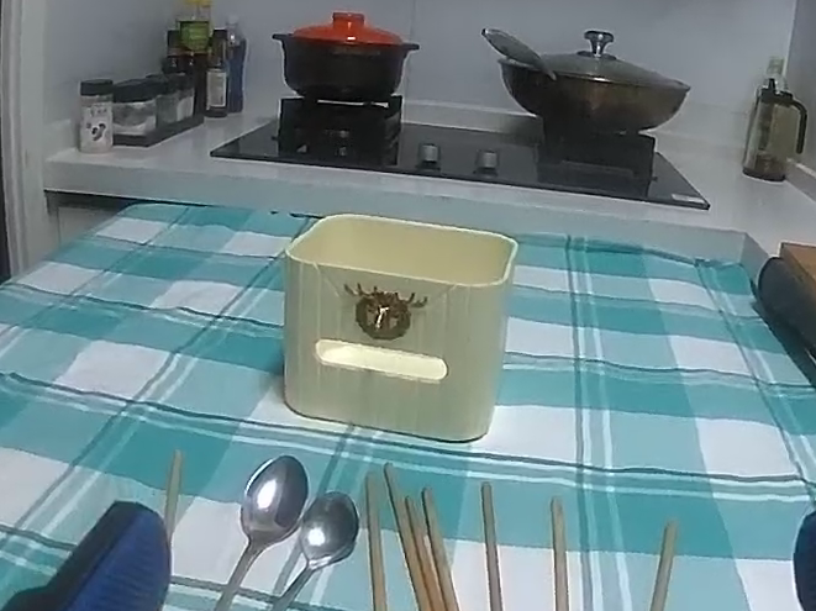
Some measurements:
<question>Ignore everything else; how wide is the cream utensil holder near (391, 310) in mm? Digits only.</question>
<answer>160</answer>
<question>please estimate depth for the spoon near (275, 494)
Answer in mm. Digits only.</question>
<answer>434</answer>
<question>What depth would a depth sensor at the camera report for the cream utensil holder near (391, 310) in mm? Digits only.</question>
<answer>517</answer>
